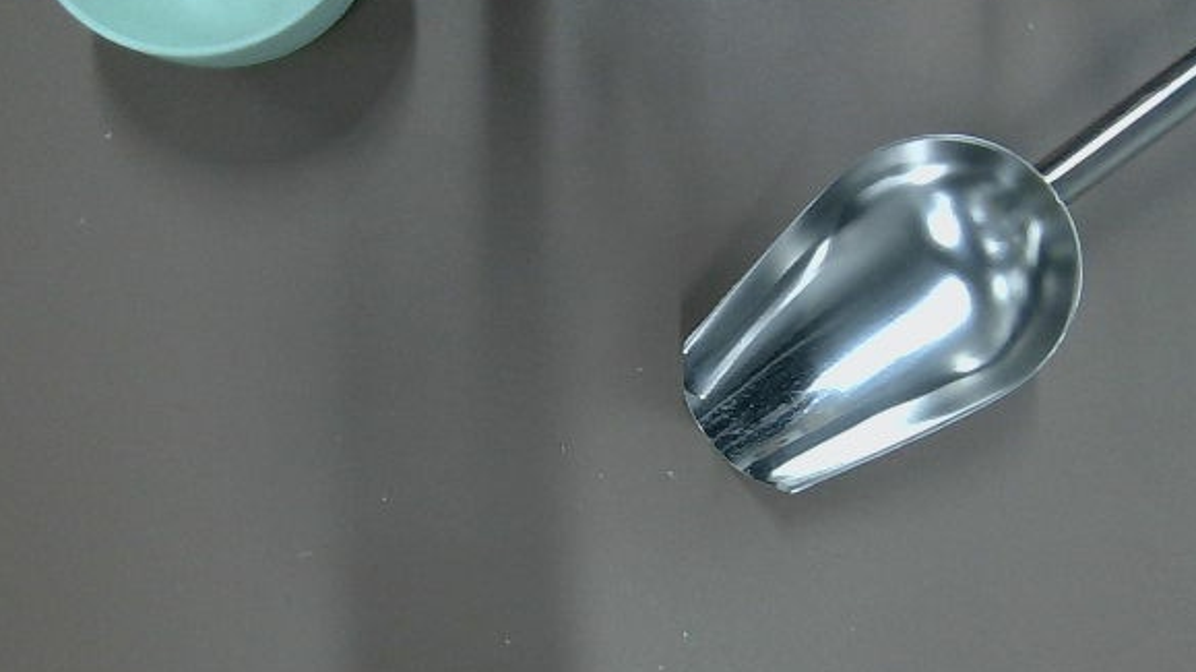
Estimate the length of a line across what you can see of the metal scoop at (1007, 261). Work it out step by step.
True size ≈ 8.5 cm
Edges: (945, 137), (1053, 351)
Apparent size = √((1053 - 945)² + (351 - 137)²) = 240 px
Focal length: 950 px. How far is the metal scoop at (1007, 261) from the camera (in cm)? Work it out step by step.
Depth = focal length × true size / apparent size = 950 × 8.5 / 240 = 33.6 cm
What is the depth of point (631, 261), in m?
0.38
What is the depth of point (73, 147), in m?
0.39
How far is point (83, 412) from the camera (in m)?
0.39
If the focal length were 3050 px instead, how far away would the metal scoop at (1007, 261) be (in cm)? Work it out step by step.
Depth = focal length × true size / apparent size = 3050 × 8.5 / 240 = 108.0 cm
